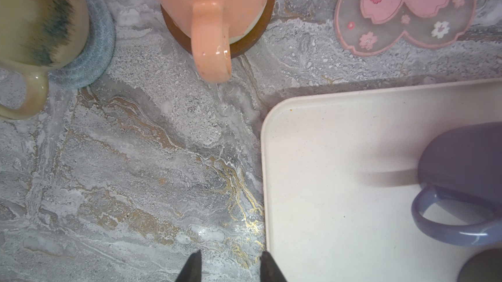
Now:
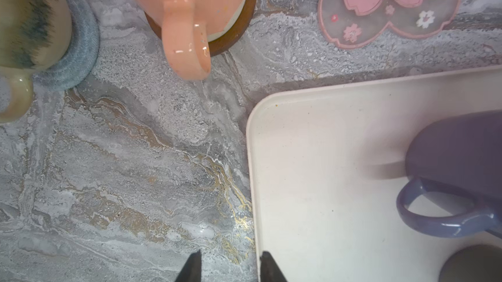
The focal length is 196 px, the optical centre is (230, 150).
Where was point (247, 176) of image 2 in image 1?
[259, 180]
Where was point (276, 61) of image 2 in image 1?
[291, 66]
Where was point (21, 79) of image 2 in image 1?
[37, 76]
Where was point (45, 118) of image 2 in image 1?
[56, 116]
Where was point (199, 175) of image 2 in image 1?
[211, 177]
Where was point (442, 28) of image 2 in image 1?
[457, 38]
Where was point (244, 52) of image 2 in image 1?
[260, 56]
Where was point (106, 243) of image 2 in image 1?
[114, 244]
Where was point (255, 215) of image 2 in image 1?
[267, 219]
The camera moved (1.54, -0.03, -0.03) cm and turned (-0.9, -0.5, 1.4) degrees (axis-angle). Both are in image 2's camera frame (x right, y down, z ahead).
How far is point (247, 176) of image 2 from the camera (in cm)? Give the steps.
Same point in image 1: (259, 180)
Lens distortion: small
With the camera's turn undone = (259, 180) rotated by (0.9, 0.5, -1.4) degrees = (261, 176)
Parallax in x = 261 − 247 = 14 px
Pixels from centre = 261 − 230 = 31 px
Depth = (focal length × move right − pixels from centre × move ahead) / parallax = (196 × 1.54 − 31 × (-0.03)) / 14 = (301.84 − (-0.93)) / 14 = 302.77 / 14 = 21.6 cm
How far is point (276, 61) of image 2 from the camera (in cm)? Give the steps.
Same point in image 1: (291, 66)
Lens distortion: small, but non-square pixels can throw off triangulation
Estimated depth ≈ 19.3 cm
